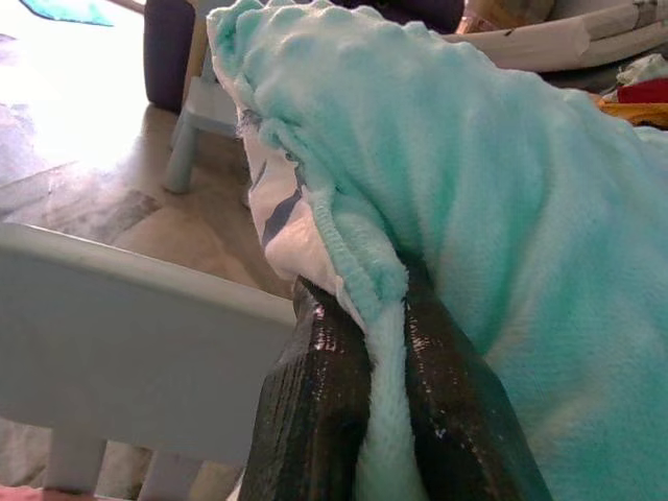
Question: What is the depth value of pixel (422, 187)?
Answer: The distance between the lens and pixel (422, 187) is 9.3 centimeters.

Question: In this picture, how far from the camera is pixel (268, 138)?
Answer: The depth at pixel (268, 138) is 10.7 centimeters.

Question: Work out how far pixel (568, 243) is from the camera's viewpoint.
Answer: Along the camera's viewing axis, pixel (568, 243) is 8.7 centimeters out.

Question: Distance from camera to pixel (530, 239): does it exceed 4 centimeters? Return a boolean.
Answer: True

